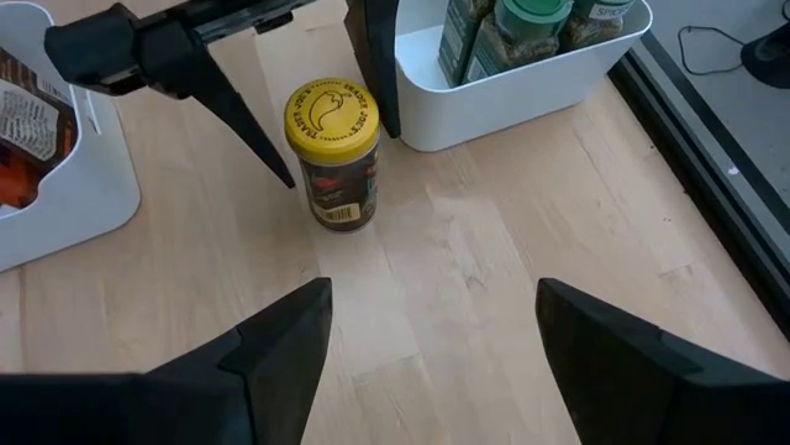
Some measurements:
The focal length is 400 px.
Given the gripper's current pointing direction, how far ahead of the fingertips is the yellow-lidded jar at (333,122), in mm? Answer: Looks like 107 mm.
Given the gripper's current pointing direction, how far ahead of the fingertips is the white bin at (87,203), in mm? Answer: Looks like 135 mm.
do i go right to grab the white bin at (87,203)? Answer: no
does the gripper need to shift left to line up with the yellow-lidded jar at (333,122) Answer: yes
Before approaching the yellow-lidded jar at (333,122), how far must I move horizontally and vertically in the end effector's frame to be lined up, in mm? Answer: Move the gripper 43 mm left and 33 mm up.
